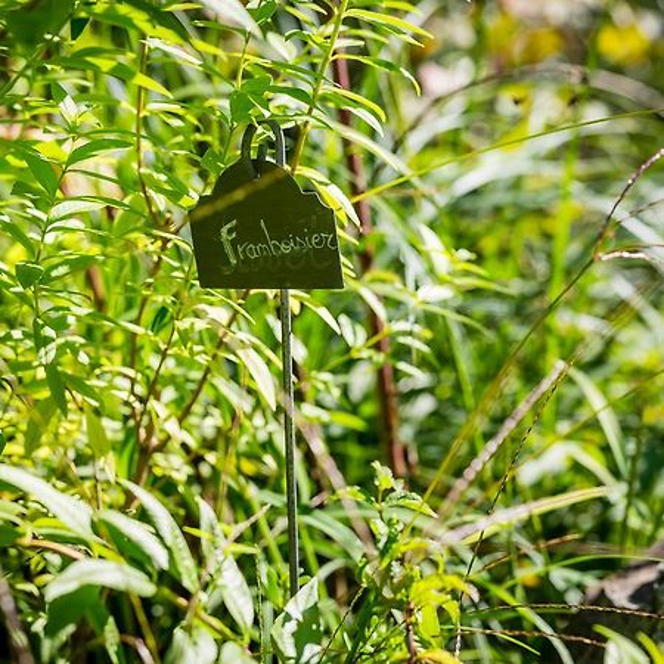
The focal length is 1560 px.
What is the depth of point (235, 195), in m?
0.81
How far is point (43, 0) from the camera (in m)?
0.68
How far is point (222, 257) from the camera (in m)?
0.83
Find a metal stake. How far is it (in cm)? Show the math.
Position in the image: (285, 368)
Opposite edges: (267, 120), (298, 589)
Size in pixels = √((298 − 267)² + (589 − 120)²) = 470 px
Actual size ≈ 25.3 cm
Depth = focal length × actual size / size in pixels = 1560 × 25.3 / 470 = 84.0 cm
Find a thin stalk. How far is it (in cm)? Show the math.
Position in the image: (375, 320)
Opposite edges: (340, 58), (399, 474)
Size in pixels = √((399 − 340)² + (474 − 58)²) = 420 px
Actual size ≈ 31.8 cm
Depth = focal length × actual size / size in pixels = 1560 × 31.8 / 420 = 118.1 cm
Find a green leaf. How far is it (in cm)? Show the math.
Position in the image: (225, 571)
Opposite edges: (199, 499), (245, 630)
Size in pixels = √((245 − 199)² + (630 − 499)²) = 139 px
Actual size ≈ 7.0 cm
Depth = focal length × actual size / size in pixels = 1560 × 7.0 / 139 = 78.6 cm
